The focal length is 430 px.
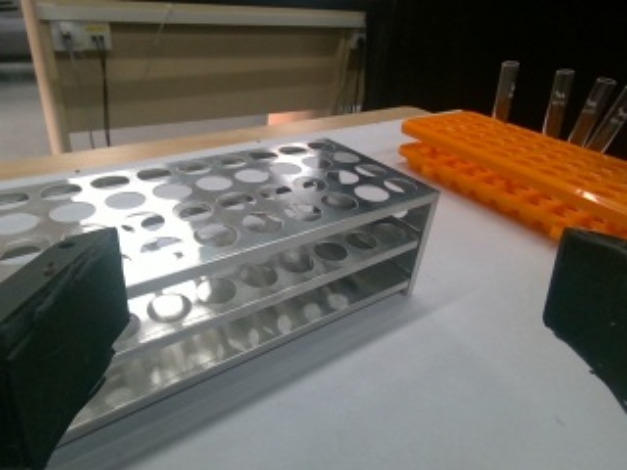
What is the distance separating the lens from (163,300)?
178 millimetres

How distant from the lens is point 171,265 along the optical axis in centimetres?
16.1

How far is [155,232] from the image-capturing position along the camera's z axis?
17.9 cm

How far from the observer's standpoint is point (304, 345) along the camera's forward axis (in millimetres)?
232

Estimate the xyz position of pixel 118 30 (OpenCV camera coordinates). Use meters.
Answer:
(-0.642, -0.675, 1.359)

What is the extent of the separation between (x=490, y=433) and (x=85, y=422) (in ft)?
0.579

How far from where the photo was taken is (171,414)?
0.186 meters

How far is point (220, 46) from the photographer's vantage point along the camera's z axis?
1.583 m

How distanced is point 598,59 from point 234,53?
1178 mm

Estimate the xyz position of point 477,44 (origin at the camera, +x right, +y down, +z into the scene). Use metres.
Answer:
(0.502, -0.588, 1.332)

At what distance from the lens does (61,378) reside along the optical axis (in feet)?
0.213

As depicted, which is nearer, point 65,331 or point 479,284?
point 65,331

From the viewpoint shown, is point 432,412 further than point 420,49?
No

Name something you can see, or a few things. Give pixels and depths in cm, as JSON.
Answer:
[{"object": "orange rack", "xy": [551, 167], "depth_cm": 38.0}, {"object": "metal rack", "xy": [169, 226], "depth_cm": 18.4}]

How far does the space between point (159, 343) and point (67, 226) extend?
6.5 cm

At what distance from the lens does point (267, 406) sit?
19.6 centimetres

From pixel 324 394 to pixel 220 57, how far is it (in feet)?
5.353

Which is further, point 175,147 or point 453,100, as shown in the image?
point 453,100
